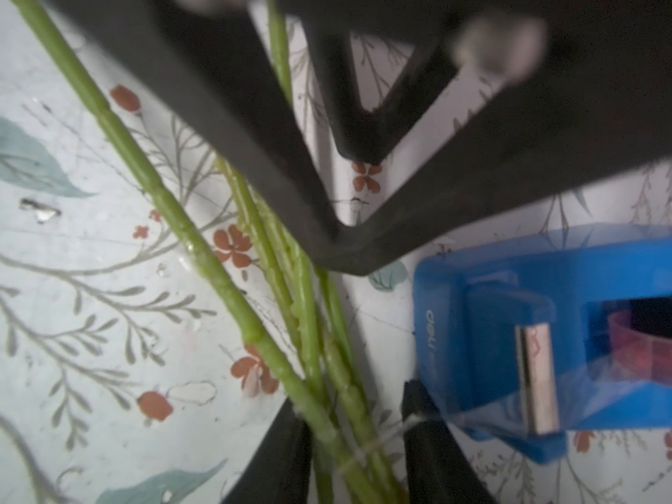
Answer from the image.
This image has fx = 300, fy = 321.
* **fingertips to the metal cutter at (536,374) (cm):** 5
